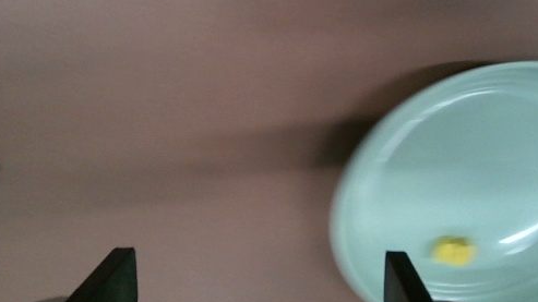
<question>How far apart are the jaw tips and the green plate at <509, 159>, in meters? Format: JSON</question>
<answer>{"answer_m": 0.185}</answer>
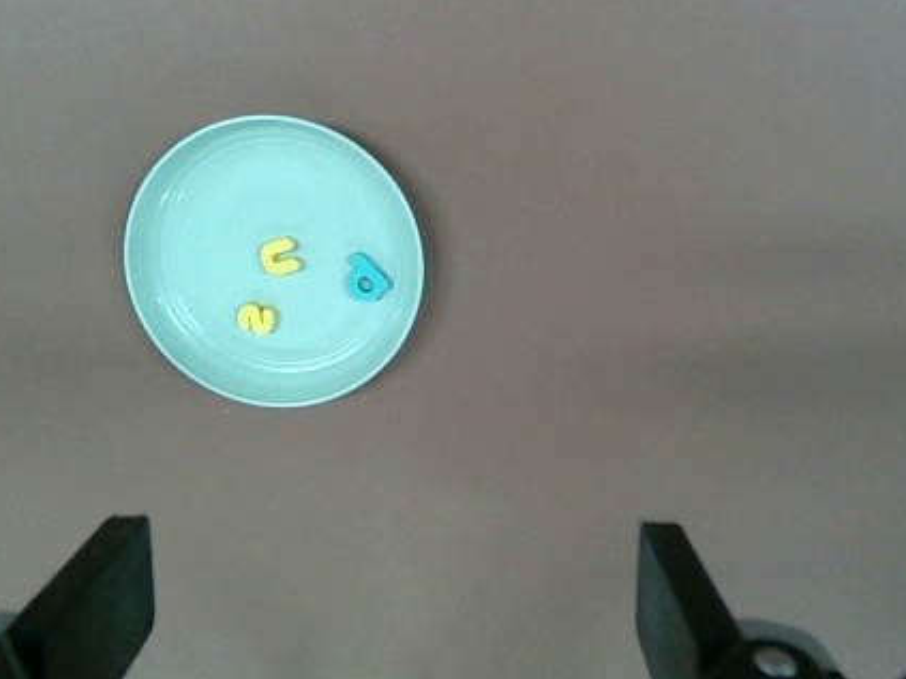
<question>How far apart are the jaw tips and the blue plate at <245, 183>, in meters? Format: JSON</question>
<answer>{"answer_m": 0.423}</answer>
